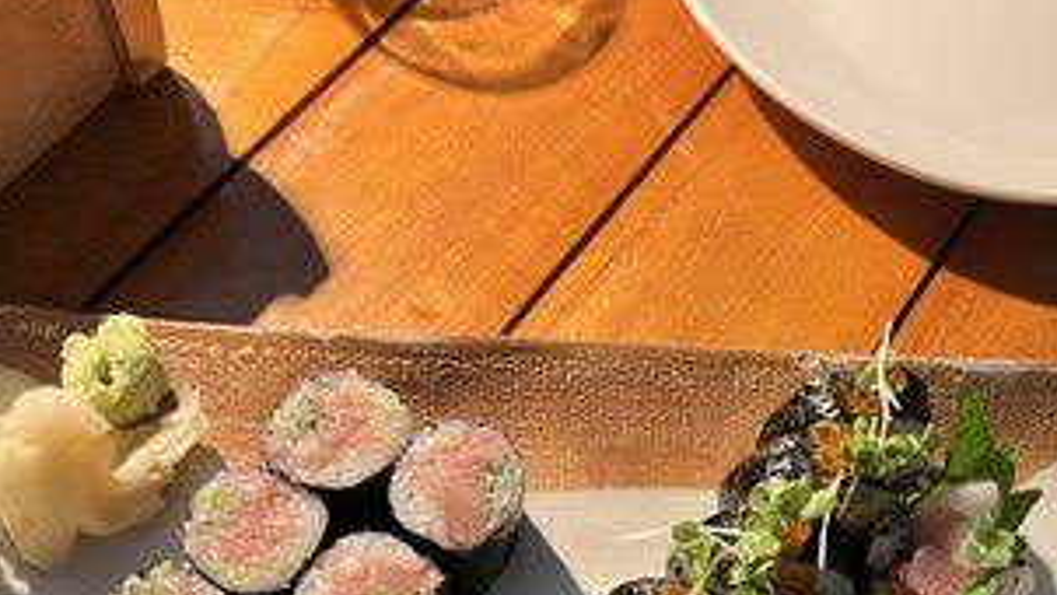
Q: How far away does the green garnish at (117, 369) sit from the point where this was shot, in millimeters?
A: 645 mm
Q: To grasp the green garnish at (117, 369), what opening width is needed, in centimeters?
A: 2.4 cm
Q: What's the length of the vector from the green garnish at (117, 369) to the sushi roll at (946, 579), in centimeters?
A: 20.3 cm
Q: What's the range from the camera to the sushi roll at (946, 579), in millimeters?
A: 654 mm
